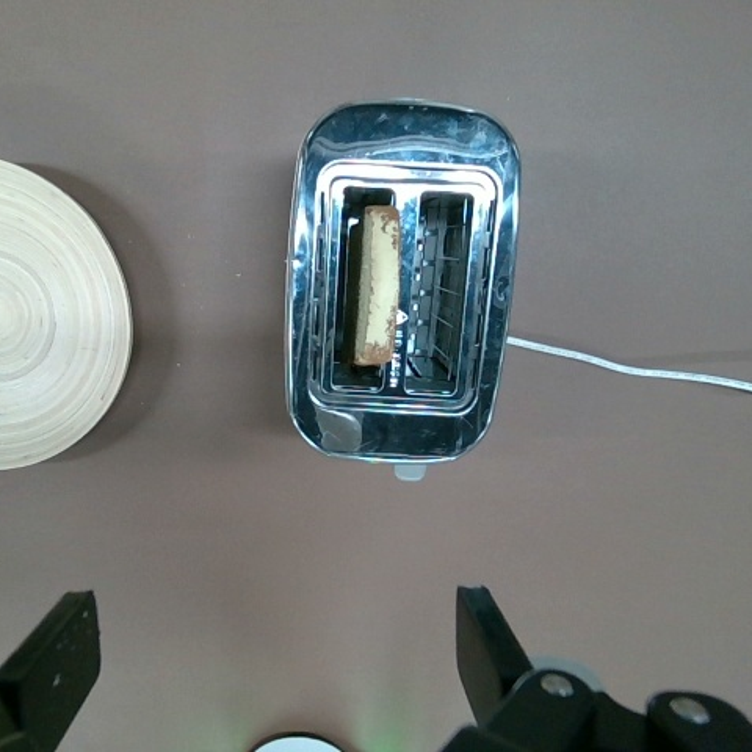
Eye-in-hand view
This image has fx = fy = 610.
Please tell me how far I should go up or down in the gripper's frame to center on the toaster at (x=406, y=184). I need it in millimeters. No need to be exact.
Estimate: 160 millimeters up.
The toaster — depth? I need it in millimeters. No need to be exact.
About 402 millimeters.
What is the lateral distance, with direction, from the gripper tips to the toaster? I need it in millimeters. No need to be exact.
72 millimeters right to line up with the toaster.
